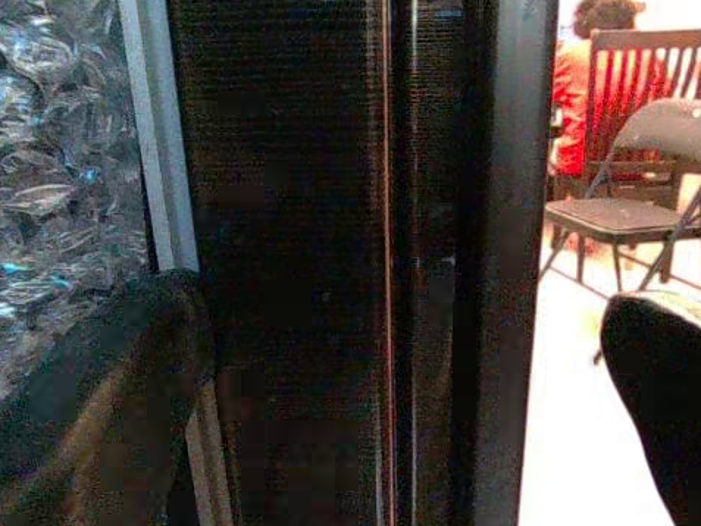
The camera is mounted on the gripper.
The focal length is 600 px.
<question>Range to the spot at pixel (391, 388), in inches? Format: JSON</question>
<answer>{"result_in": 4.0}</answer>
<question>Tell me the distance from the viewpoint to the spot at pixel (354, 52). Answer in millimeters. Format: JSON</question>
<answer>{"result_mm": 81}</answer>
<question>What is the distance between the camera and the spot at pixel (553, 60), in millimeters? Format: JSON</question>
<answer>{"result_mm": 84}</answer>
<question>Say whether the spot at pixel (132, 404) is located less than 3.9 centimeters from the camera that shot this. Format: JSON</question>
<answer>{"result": false}</answer>
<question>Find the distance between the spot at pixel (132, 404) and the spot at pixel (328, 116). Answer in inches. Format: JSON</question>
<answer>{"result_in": 1.8}</answer>
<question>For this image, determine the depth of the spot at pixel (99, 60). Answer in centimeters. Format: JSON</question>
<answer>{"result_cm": 8.6}</answer>
